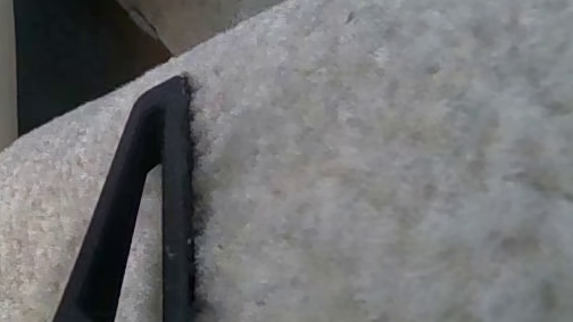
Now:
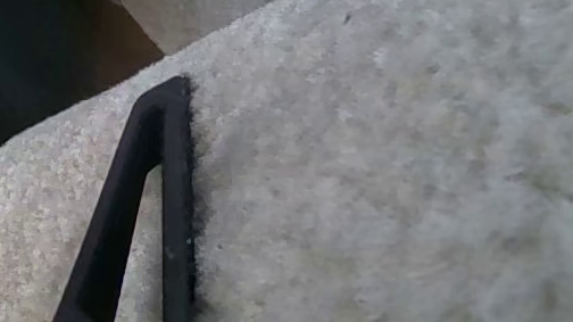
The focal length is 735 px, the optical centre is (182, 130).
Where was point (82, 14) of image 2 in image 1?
[117, 44]
